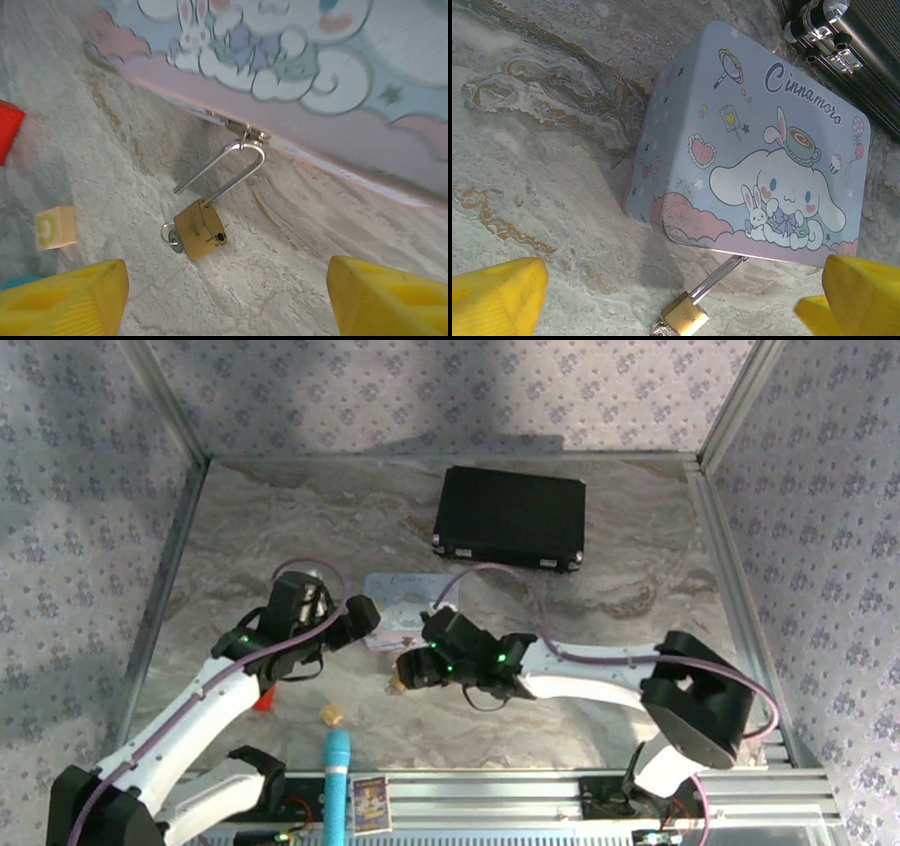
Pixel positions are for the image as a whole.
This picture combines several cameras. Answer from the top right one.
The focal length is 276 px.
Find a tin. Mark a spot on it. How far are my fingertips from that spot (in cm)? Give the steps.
Where the fingertips would meet: pixel (683, 271), depth ≈ 9.3 cm
Tin: pixel (752, 140), depth ≈ 16.6 cm
Ahead = object depth − fingertip depth = 16.6 − 9.3 = 7.3 cm
Right of the fingertips ≈ 4.3 cm
Down from the fingertips ≈ -5.2 cm
Distance = √(ahead² + right² + down²) = √(7.3² + 4.3² + (-5.2)²) = 9.9 cm
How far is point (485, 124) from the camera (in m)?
0.164
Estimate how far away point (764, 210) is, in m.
0.169
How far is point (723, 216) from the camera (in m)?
0.153
